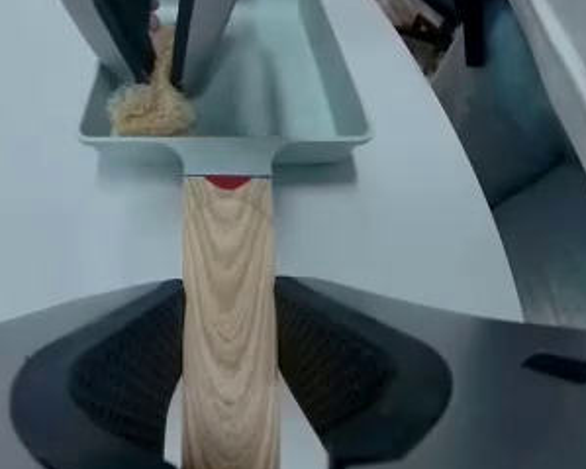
greater camera distance (pixel [42, 263], pixel [447, 140]): pixel [447, 140]
farther from viewpoint pixel [477, 165] vs the wooden handle at [232, 281]: pixel [477, 165]
foreground pick, pixel [100, 114] vs pixel [153, 291]: pixel [153, 291]
camera distance pixel [294, 258] minus pixel [341, 371] (millimetres): 67
distance from the wooden handle at [232, 281] to pixel [100, 114] (millimetres): 116
pixel [341, 371]–pixel [294, 258] distance (millimetres): 74
